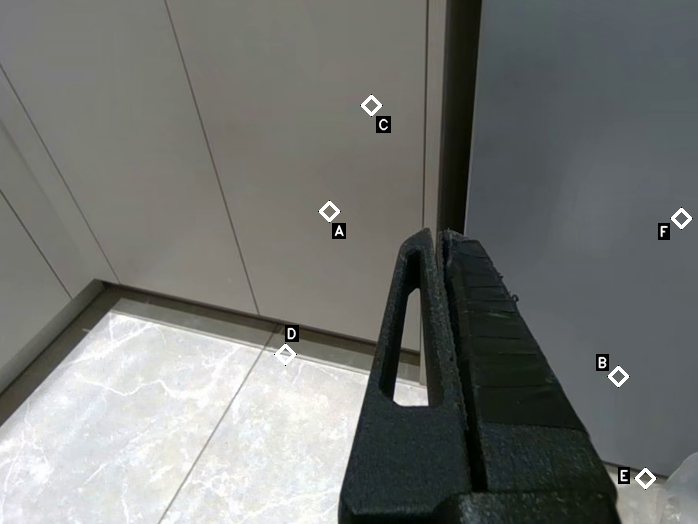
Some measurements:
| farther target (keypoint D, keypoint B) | keypoint D |
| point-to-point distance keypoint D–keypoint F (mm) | 750 |
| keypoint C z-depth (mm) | 607 |
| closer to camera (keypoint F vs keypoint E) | keypoint F |
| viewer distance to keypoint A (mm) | 742 |
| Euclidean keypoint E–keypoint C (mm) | 747 |
